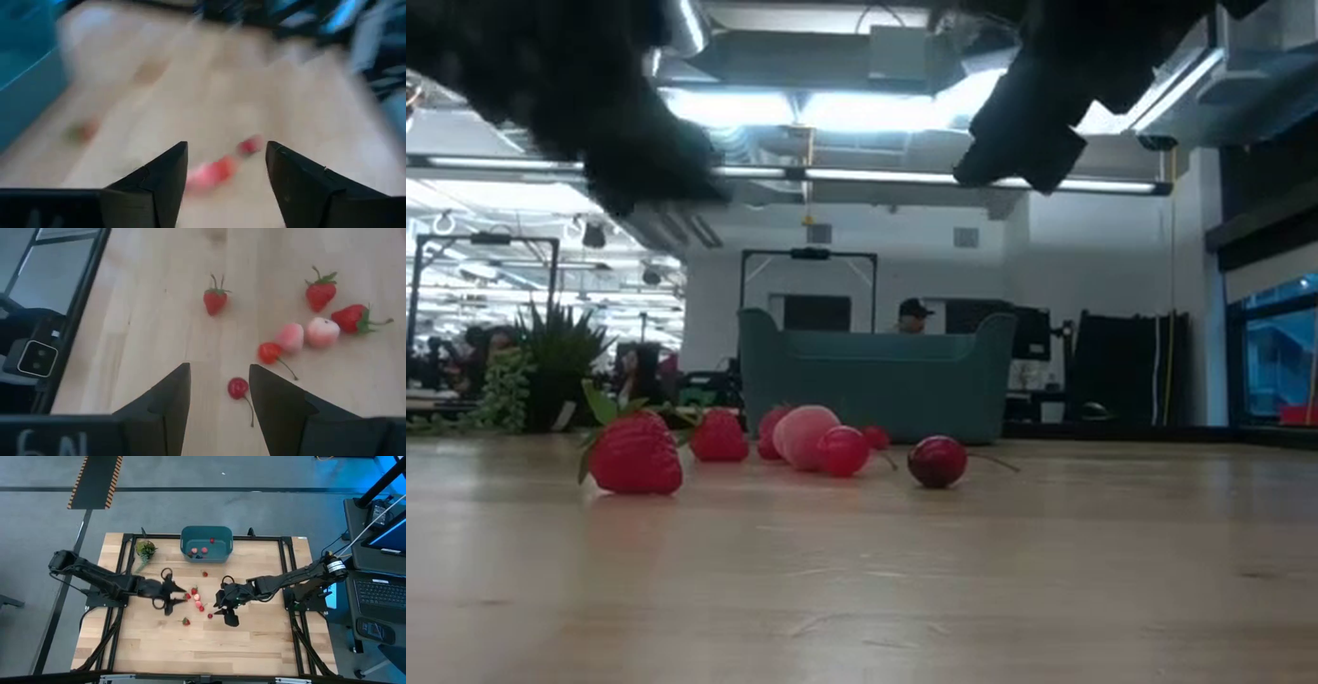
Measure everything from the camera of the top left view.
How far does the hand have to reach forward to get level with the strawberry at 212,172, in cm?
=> 10.2
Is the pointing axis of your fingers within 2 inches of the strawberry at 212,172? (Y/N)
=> N
